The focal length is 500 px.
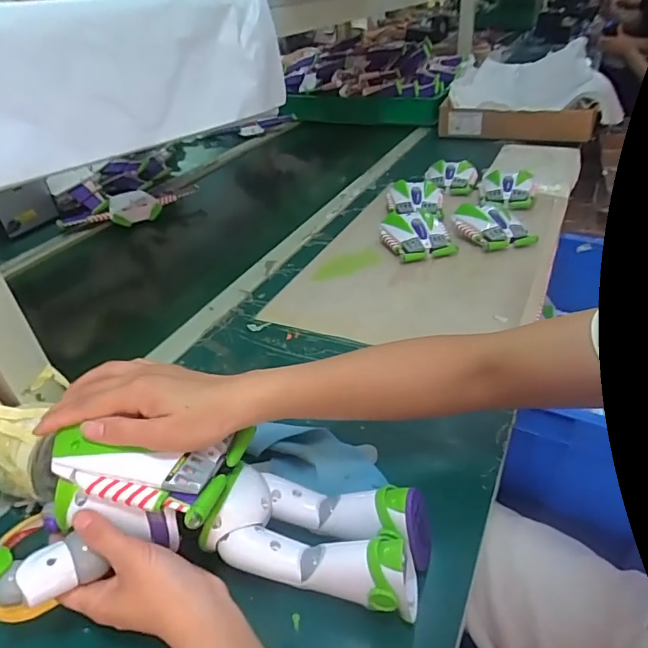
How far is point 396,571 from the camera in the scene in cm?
32.3

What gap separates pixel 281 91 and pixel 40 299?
1007 millimetres

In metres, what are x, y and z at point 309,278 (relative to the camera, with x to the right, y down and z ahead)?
(-0.021, -0.069, 0.750)

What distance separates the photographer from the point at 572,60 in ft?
4.789

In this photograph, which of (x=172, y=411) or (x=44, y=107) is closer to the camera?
(x=172, y=411)

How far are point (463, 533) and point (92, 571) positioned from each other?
0.945 feet

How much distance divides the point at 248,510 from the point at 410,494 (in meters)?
0.122

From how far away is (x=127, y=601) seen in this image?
1.018 feet

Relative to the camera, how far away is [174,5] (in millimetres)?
552

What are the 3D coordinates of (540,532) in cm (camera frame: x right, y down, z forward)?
(23.4, 22.5, 53.5)

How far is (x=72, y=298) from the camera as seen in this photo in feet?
4.763

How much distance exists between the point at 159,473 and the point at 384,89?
1.344 m

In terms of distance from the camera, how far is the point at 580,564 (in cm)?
51.5

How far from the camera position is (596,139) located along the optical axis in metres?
1.306

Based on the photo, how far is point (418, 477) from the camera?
1.503 feet

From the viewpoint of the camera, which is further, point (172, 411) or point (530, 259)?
point (530, 259)

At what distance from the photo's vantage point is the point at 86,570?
13.14 inches

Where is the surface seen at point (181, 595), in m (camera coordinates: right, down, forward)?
(-0.089, 0.168, 0.307)

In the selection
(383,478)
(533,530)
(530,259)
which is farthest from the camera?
(530,259)

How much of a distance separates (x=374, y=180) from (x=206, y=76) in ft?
1.900

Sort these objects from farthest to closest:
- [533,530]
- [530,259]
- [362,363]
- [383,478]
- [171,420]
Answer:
[530,259] > [533,530] > [383,478] > [362,363] > [171,420]

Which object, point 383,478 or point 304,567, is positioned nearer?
point 304,567

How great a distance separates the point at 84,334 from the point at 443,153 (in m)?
1.220
